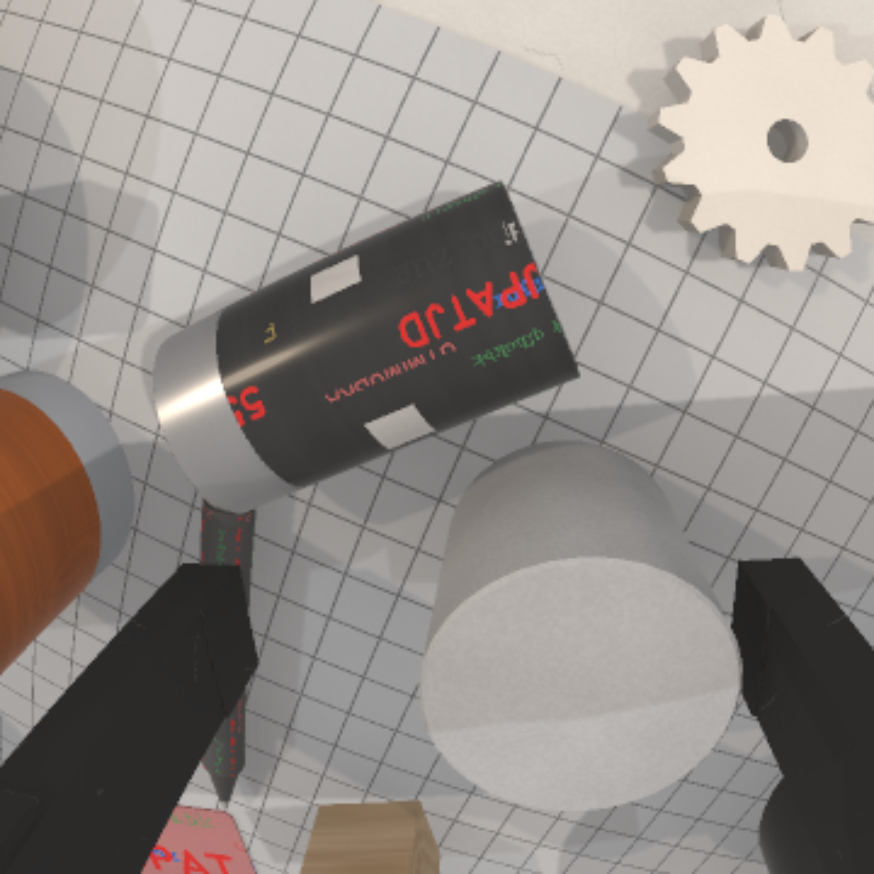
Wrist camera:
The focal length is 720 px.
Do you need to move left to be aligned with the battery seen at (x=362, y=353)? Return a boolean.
true
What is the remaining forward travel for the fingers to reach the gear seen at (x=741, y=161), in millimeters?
Roughly 10 mm.
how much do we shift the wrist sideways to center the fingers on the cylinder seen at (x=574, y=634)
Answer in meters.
About 0.013 m to the right.
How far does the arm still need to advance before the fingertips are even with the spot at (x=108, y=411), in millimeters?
Still 21 mm.
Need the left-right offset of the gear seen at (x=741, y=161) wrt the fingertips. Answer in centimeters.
Looks like 4.3 cm to the right.
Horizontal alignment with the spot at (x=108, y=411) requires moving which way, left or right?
Left.
